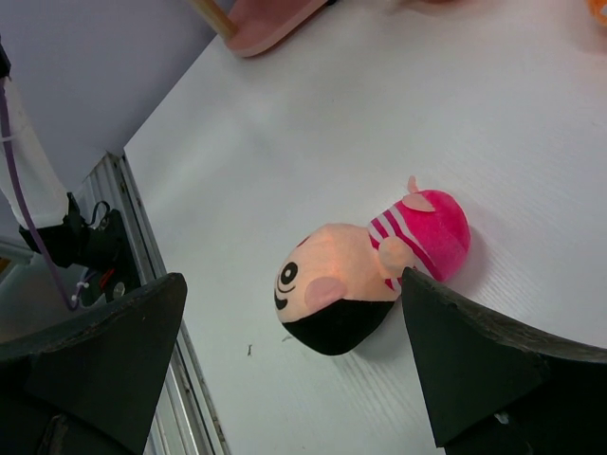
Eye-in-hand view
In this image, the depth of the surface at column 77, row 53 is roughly 66.9 cm.
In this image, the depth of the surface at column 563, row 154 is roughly 30.7 cm.
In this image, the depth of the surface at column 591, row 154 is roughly 29.6 cm.
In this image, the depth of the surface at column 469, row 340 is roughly 8.7 cm.
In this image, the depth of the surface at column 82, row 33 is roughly 65.4 cm.
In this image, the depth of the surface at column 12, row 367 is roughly 6.2 cm.
